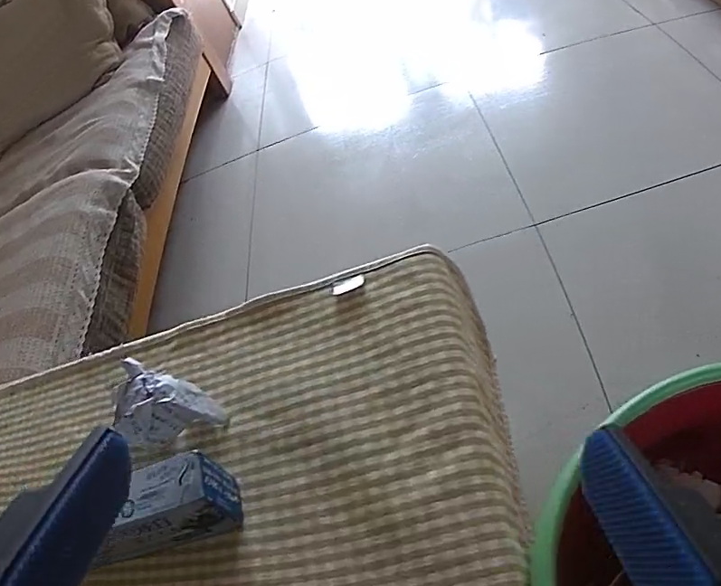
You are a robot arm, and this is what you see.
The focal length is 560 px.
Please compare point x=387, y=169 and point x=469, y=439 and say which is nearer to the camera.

point x=469, y=439

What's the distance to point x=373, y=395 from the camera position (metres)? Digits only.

0.364

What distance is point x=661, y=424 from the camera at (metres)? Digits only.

0.332

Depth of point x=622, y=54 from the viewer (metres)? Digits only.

1.223

